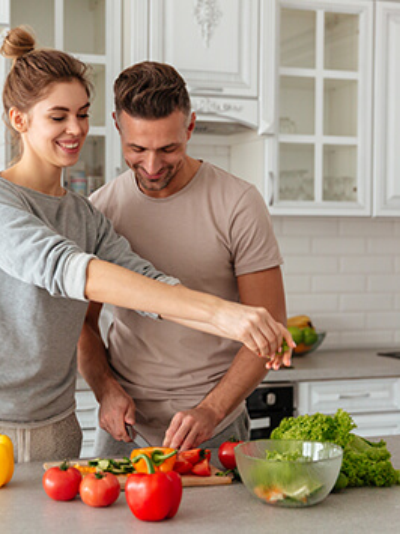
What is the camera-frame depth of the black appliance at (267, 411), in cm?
328.5
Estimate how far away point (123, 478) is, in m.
1.737
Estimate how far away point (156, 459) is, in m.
1.674
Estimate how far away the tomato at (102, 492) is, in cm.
157.1
